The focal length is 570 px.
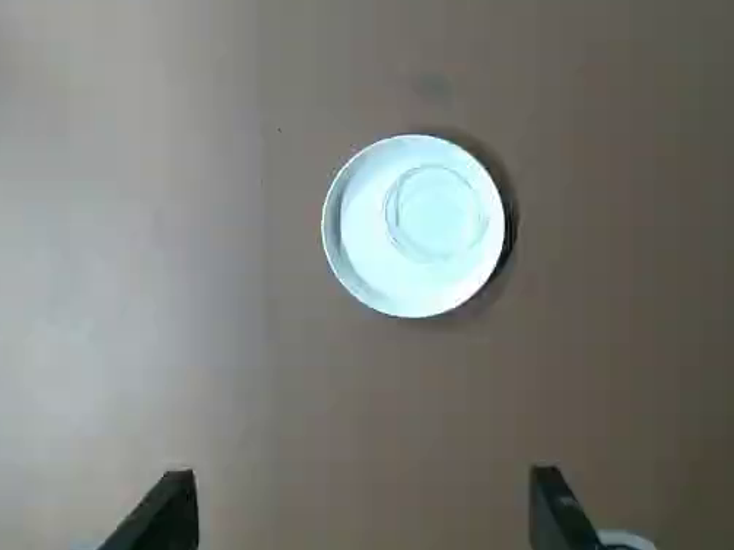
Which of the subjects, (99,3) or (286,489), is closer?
(99,3)

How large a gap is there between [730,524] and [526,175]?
45.2 cm

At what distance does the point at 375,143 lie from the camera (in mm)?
567

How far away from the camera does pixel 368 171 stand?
0.57m

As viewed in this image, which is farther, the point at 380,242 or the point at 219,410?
the point at 219,410

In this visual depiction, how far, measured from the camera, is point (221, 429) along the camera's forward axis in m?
0.64

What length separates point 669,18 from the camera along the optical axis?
53.2 centimetres

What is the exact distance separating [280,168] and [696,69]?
42.7 cm

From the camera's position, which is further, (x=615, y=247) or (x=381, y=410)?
(x=381, y=410)

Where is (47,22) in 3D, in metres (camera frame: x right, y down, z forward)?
(-0.319, -0.253, 0.580)

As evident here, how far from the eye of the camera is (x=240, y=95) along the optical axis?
57.7 centimetres

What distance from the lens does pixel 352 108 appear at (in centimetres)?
57.0

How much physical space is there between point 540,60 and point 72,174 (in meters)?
0.49

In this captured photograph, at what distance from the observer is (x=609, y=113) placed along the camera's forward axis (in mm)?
551

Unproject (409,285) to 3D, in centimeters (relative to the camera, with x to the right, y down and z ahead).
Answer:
(4.5, 1.1, 59.0)

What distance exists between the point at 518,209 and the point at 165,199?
1.201 feet

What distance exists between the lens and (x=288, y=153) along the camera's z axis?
0.58m

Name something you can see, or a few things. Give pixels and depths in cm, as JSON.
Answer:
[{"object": "glossy dish", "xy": [413, 226], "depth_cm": 58.1}]
